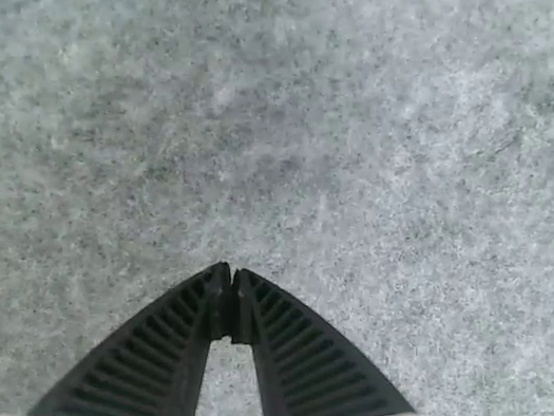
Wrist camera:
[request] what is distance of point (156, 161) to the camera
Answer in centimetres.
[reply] 14.9cm
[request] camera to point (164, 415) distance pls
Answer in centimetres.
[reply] 8.3cm
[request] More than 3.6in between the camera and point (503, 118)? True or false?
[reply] True
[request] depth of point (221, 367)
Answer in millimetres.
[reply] 160mm
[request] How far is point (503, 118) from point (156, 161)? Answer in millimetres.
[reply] 118mm
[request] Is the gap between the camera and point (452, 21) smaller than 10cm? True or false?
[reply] False
